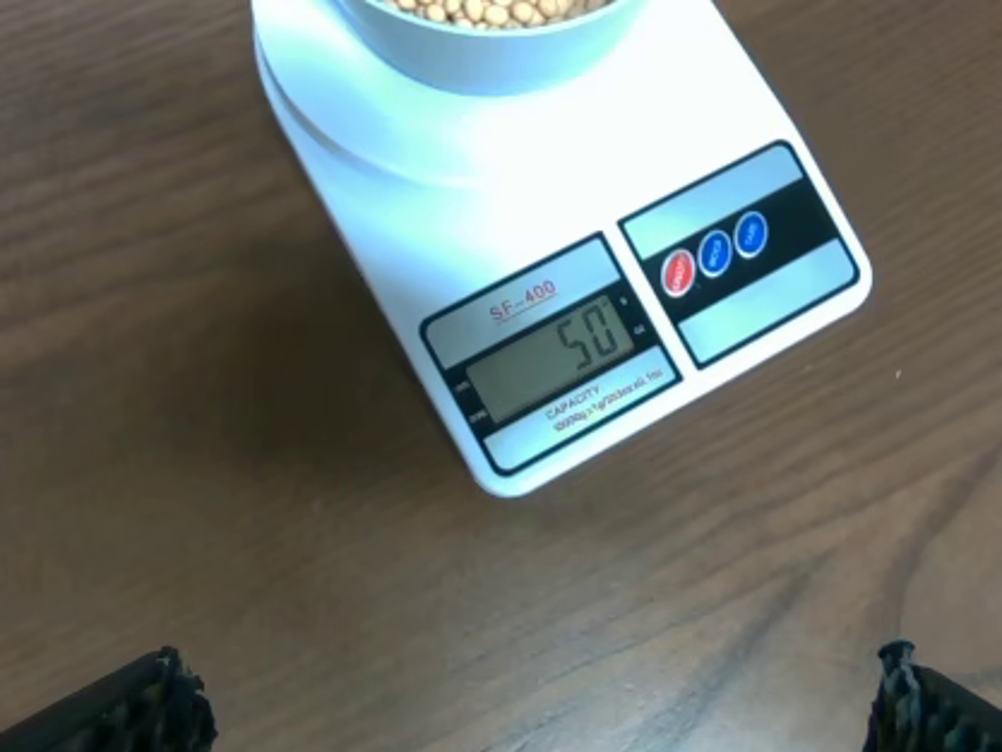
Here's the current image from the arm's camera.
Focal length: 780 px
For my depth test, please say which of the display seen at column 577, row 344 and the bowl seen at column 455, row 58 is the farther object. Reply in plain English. Of the display seen at column 577, row 344 and the bowl seen at column 455, row 58, the one sitting further away is the display.
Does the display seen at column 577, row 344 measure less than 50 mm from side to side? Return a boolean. True
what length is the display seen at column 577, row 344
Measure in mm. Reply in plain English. The span of the display seen at column 577, row 344 along its longest direction is 51 mm.
